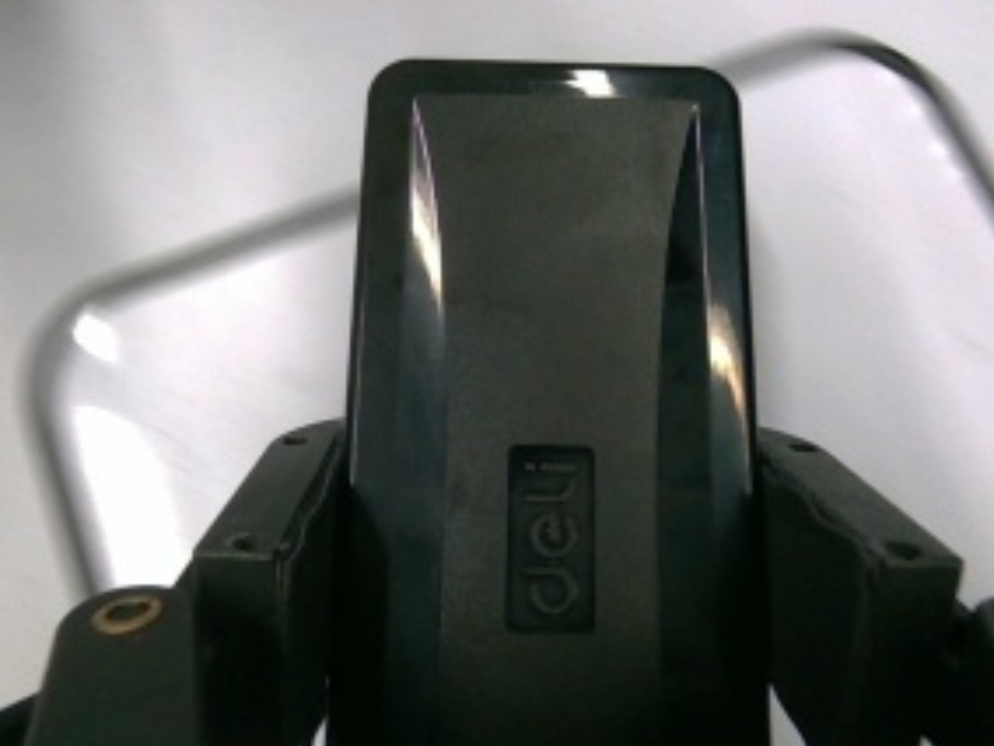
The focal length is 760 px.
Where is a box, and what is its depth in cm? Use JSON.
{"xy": [544, 436], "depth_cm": 8.0}
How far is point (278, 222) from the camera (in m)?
0.126
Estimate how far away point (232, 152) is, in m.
0.130
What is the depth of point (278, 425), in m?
0.117
